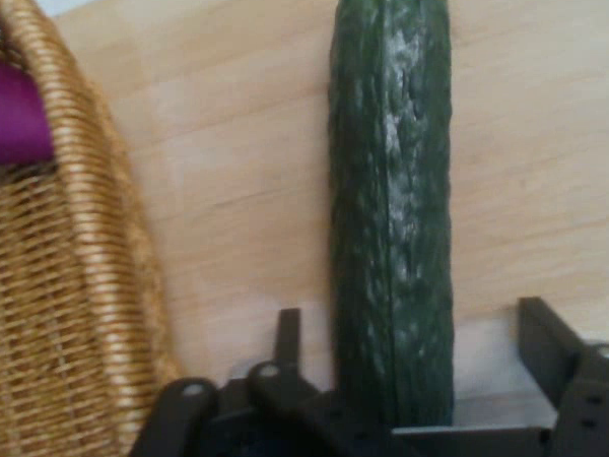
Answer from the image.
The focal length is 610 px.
Find the distance between pixel (10, 299) and the camera. 24.9 cm.
Tell me the distance between the camera and pixel (559, 276). 20.4 cm.
Tell me how far into the scene pixel (488, 378) sits, measured from the camera. 20.7 cm.
how far is it pixel (10, 299) to pixel (149, 181) 7.4 cm.
Distance of pixel (43, 363) from camera < 12 cm? True or false? False.
Estimate the camera's range to pixel (149, 181). 24.6 cm.
In this picture, how far from the camera is pixel (472, 166)? 21.4 cm.
Estimate how far from the lens pixel (468, 0) is. 21.9 cm.
